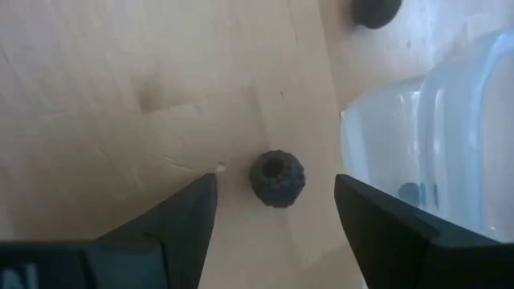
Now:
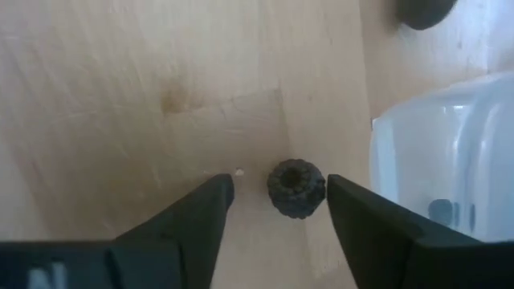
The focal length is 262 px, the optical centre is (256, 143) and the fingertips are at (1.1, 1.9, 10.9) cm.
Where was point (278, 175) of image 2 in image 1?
[259, 167]
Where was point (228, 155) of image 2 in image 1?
[207, 150]
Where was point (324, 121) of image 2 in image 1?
[294, 115]
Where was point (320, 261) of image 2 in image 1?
[305, 251]
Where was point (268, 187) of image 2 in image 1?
[251, 179]
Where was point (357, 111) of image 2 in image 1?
[325, 104]
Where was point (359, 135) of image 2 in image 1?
[327, 126]
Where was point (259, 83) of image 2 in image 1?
[233, 81]
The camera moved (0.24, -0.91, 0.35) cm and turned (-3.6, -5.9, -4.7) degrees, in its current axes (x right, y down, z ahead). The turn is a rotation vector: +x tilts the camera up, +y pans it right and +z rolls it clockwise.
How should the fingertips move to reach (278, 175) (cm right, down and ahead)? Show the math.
Same point in image 1: (259, 167)
Lens distortion: small
Without the rotation = (259, 167) rotated by (3.6, 5.9, 4.7) degrees = (285, 152)
Parallax in y = 152 − 175 = -23 px
Pixels from centre = 152 − 143 = 9 px
Depth = (focal length × move down − pixels from centre × move ahead) ÷ parallax = (262 × (-0.91) − 9 × 0.35) ÷ (-23) = (-238.42 − 3.15) ÷ (-23) = -241.57 ÷ (-23) = 10.5 cm
Right of the camera = (x − centre x) × depth ÷ focal length = (278 − 256) × 10.5 ÷ 262 = 0.9 cm
Down from the camera = (y − centre y) × depth ÷ focal length = (175 − 143) × 10.5 ÷ 262 = 1.3 cm
From the fingertips = (right, down, depth) − fingertips = (0.9, 1.3, 10.5) − (1.1, 1.9, 10.9) = (-0.2, -0.6, -0.4) cm
Between the fingers? yes
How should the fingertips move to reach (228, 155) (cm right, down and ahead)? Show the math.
Same point in image 1: (207, 150)
Lens distortion: small
Without the rotation = (207, 150) rotated by (3.6, 5.9, 4.7) degrees = (235, 131)
Parallax in y = 131 − 155 = -24 px
Pixels from centre = 131 − 143 = -12 px
Depth = (focal length × move down − pixels from centre × move ahead) ÷ parallax = (262 × (-0.91) − (-12) × 0.35) ÷ (-24) = (-238.42 − (-4.2)) ÷ (-24) = -234.22 ÷ (-24) = 9.8 cm
Right of the camera = (x − centre x) × depth ÷ focal length = (228 − 256) × 9.8 ÷ 262 = -1.0 cm
Down from the camera = (y − centre y) × depth ÷ focal length = (155 − 143) × 9.8 ÷ 262 = 0.4 cm
From the fingertips = (right, down, depth) − fingertips = (-1.0, 0.4, 9.8) − (1.1, 1.9, 10.9) = (-2.1, -1.5, -1.1) cm
Between the fingers? maybe
